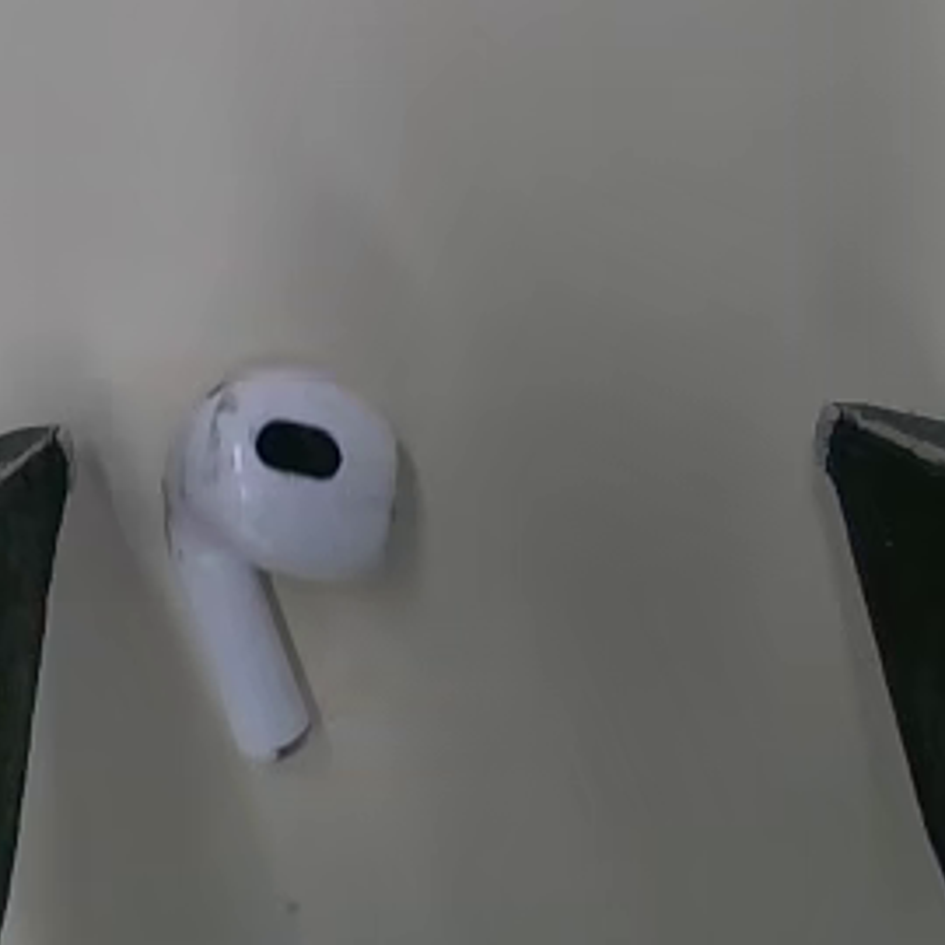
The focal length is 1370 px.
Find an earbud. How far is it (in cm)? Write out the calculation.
Location: (285, 463)
Edges: (208, 666), (328, 382)
Span in the image = sqrt((328 - 208)^2 + (666 - 382)^2) = 308 px
Real span ≈ 2.3 cm
Distance from the camera = focal length * real span / span in the image = 1370 * 2.3 / 308 = 10.2 cm
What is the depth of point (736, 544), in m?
0.11
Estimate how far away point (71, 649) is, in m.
0.10
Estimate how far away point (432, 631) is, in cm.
10.6
